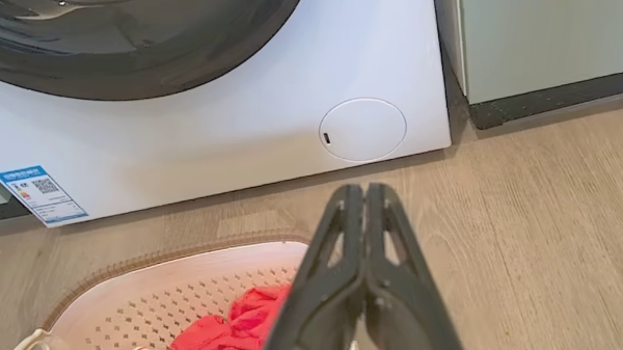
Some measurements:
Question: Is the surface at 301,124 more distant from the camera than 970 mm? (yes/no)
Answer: no

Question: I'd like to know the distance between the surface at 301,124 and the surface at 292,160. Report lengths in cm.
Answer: 6.9

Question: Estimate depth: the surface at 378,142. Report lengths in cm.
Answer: 68.0

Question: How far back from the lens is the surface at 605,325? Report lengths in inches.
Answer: 20.2

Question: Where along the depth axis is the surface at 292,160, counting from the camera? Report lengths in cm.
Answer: 70.4

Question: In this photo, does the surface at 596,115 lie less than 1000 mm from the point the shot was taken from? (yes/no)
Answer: yes

